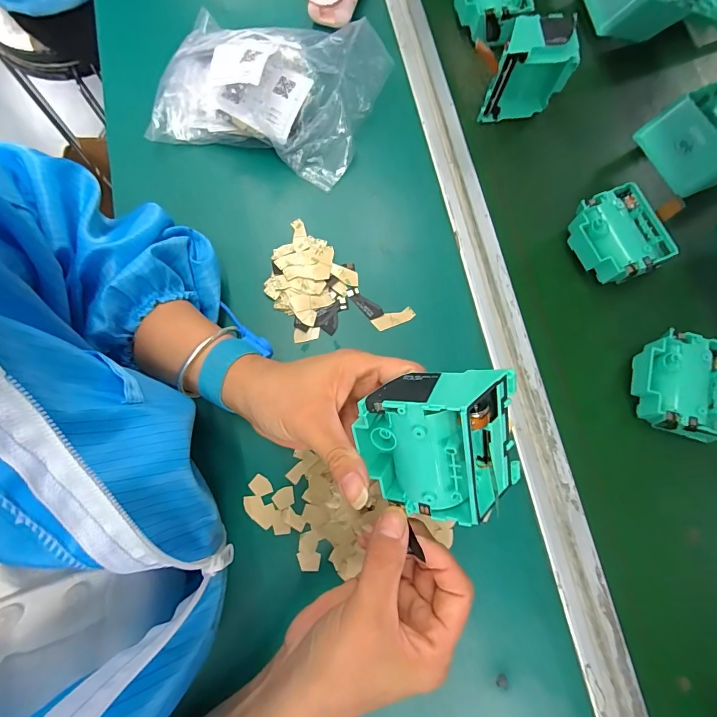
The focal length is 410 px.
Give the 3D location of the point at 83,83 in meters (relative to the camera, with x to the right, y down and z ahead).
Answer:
(-0.523, -0.522, 0.770)

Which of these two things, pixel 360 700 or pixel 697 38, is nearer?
pixel 360 700

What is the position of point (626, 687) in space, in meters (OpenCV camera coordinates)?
(0.194, 0.238, 0.294)

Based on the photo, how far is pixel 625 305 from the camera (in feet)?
1.19

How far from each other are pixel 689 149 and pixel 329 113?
321 mm

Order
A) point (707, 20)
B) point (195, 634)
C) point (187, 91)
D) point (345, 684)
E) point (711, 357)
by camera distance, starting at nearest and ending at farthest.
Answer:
point (345, 684), point (195, 634), point (711, 357), point (187, 91), point (707, 20)

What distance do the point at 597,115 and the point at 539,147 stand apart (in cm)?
8.2

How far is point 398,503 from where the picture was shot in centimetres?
23.0

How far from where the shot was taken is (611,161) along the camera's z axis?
40.8 cm

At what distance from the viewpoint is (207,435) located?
1.151 ft

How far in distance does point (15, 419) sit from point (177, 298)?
176 millimetres

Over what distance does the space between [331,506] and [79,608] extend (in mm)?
162

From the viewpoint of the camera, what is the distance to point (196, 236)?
1.053 feet

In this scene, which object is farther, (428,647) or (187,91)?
(187,91)

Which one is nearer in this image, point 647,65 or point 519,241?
point 519,241

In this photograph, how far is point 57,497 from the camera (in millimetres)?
140

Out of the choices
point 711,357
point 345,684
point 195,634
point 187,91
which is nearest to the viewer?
point 345,684

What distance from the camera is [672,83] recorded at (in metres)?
0.43

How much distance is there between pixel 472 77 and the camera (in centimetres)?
42.3

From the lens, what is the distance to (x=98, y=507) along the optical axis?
0.15 meters

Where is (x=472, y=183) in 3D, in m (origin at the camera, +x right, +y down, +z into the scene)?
(0.107, -0.165, 0.383)

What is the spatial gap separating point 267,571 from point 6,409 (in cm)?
23.8

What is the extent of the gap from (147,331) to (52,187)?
0.360 ft
